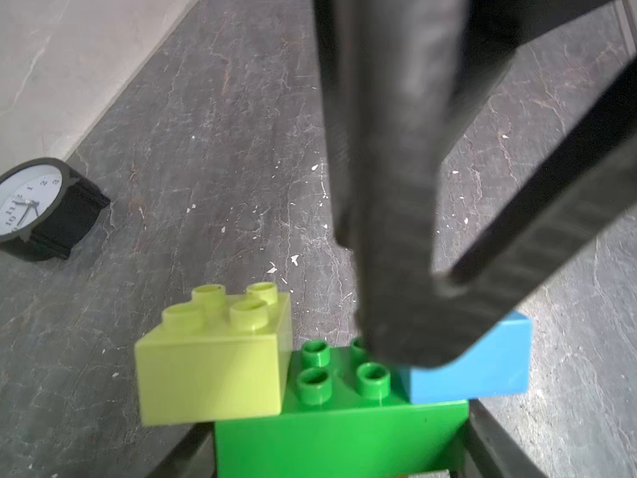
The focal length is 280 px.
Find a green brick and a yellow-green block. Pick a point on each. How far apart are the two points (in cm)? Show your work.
Green brick: at (353, 438), depth ≈ 7.1 cm
Yellow-green block: at (212, 359), depth ≈ 6.4 cm
Offset in the image plane ≈ 3.8 cm
Depth offset = 7.1 - 6.4 = 0.7 cm
Distance = √(offset in the image plane² + depth offset²) = √(3.8² + 0.7²) = 3.9 cm
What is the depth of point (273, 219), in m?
0.310
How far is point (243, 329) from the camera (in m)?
0.067
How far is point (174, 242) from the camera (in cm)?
30.6
